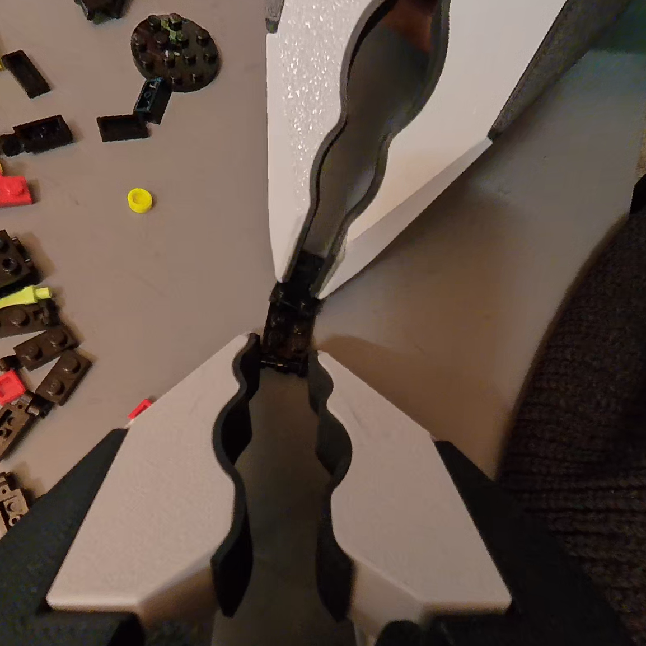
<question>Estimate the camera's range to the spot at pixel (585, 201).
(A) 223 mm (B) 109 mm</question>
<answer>A</answer>
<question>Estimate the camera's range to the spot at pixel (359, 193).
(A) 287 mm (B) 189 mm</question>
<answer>B</answer>
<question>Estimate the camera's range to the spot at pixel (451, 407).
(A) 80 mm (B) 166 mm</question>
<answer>B</answer>
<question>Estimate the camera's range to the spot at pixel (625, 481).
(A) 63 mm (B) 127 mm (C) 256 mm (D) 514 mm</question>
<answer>B</answer>
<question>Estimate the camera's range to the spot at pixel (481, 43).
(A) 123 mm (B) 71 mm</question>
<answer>A</answer>
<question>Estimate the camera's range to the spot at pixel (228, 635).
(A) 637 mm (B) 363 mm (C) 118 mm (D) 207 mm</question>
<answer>C</answer>
